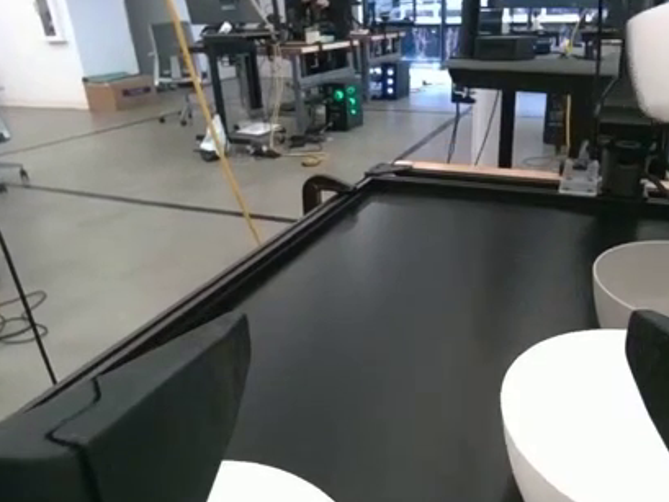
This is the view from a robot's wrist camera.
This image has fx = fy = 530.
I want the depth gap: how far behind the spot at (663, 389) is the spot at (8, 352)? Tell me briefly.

Roughly 6.4 feet farther from the camera.

